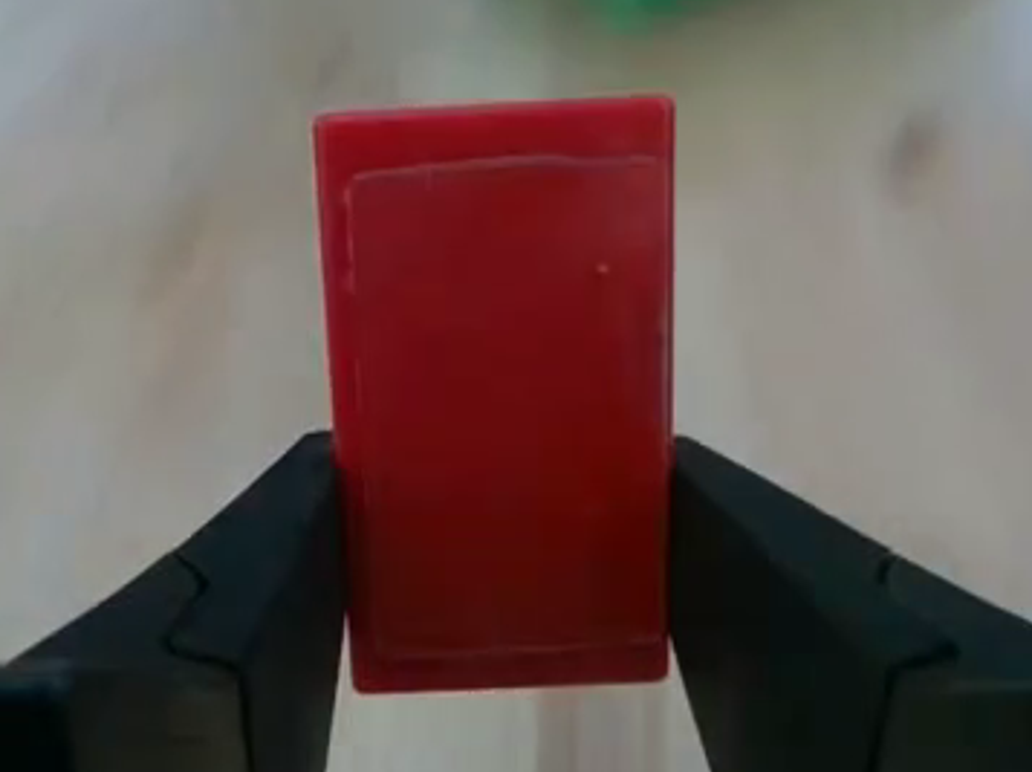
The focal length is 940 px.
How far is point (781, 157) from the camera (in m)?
0.251
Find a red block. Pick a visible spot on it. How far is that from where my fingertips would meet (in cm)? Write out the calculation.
Where the fingertips would meet: at (493, 468), depth ~ 11.0 cm
Red block: at (498, 206), depth ~ 8.9 cm
Ahead = object depth - fingertip depth = 8.9 - 11.0 = -2.1 cm
Right of the fingertips ~ -0.1 cm
Down from the fingertips ~ -2.8 cm
Distance = sqrt(ahead**2 + right**2 + down**2) = sqrt((-2.1)**2 + (-0.1)**2 + (-2.8)**2) = 3.5 cm
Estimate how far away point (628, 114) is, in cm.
8.8
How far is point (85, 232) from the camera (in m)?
0.262
